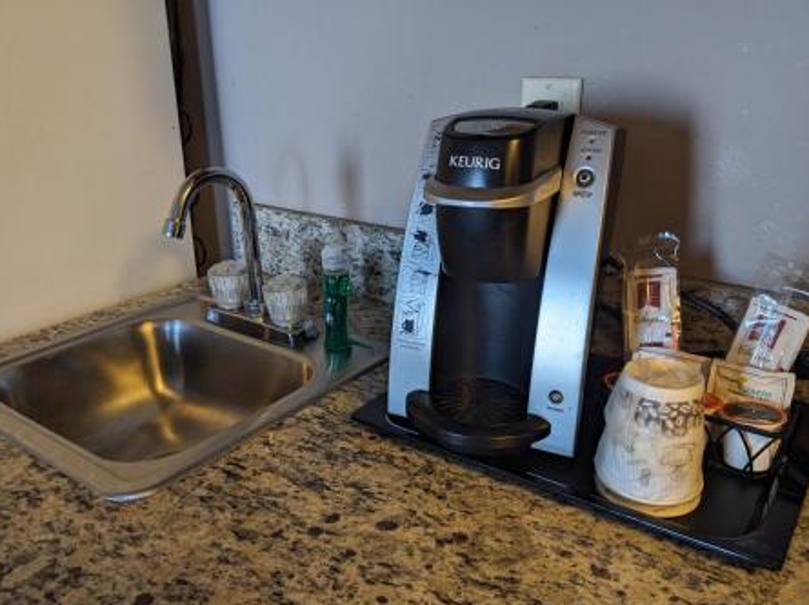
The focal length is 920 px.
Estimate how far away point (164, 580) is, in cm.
62.8
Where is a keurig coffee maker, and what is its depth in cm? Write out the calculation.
Pixel: (500, 280)
Endpoints: (471, 455), (529, 109)
Span in the image = √((529 - 471)² + (455 - 109)²) = 351 px
Real span ≈ 26.9 cm
Distance from the camera = focal length · real span / span in the image = 920 · 26.9 / 351 = 70.5 cm
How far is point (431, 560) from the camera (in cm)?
63.9
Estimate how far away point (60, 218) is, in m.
1.008
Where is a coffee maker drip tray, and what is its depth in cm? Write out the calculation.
Pixel: (477, 418)
Endpoints: (408, 407), (549, 429)
Span in the image = √((549 - 408)² + (429 - 407)²) = 143 px
Real span ≈ 11.4 cm
Distance from the camera = focal length · real span / span in the image = 920 · 11.4 / 143 = 73.3 cm
